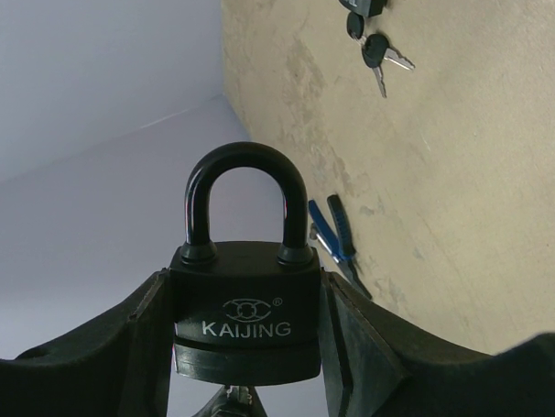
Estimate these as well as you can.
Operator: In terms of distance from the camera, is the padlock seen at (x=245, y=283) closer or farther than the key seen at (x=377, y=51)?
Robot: Closer
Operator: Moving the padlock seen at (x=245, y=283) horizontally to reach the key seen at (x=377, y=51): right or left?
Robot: Right
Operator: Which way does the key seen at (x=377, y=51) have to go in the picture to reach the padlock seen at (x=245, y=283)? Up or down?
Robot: Down
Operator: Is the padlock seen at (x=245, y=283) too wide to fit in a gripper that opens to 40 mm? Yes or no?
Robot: Yes
